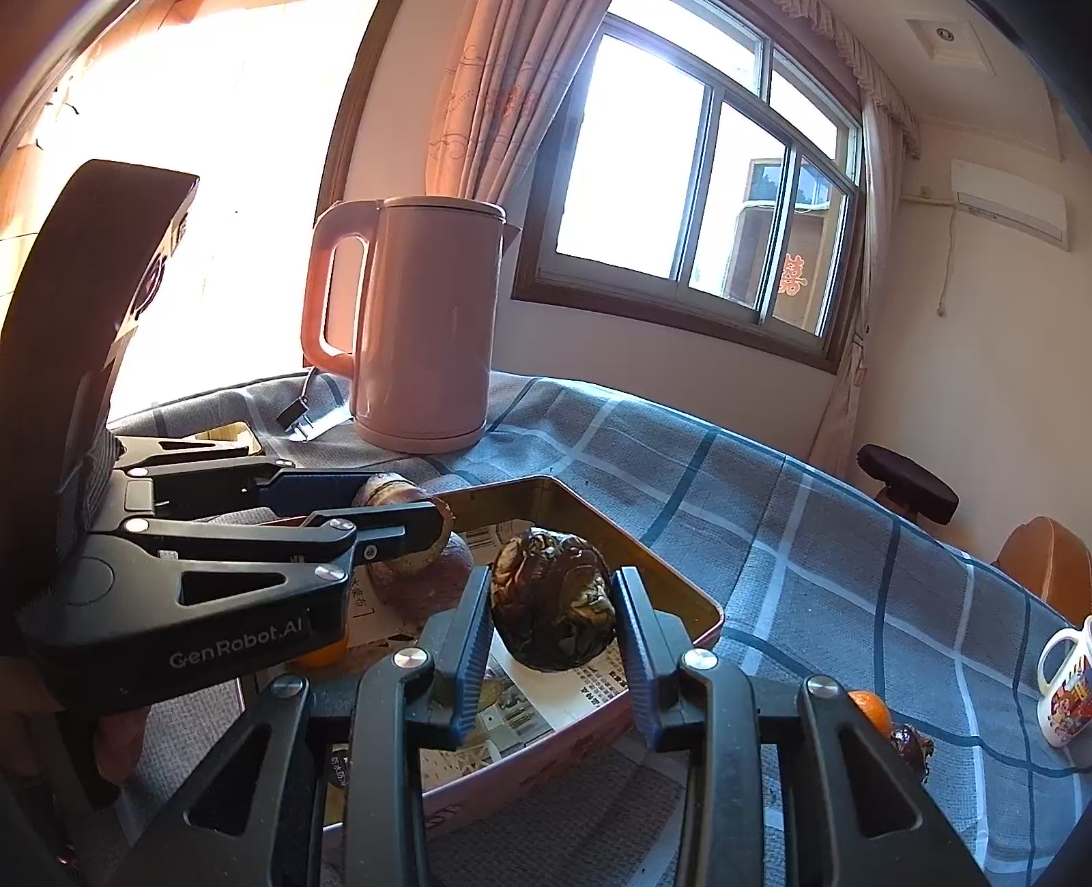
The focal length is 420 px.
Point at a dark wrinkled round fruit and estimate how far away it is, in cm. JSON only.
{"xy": [547, 586], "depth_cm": 10.0}
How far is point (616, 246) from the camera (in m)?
1.21
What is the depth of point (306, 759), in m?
0.05
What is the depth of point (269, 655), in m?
0.07
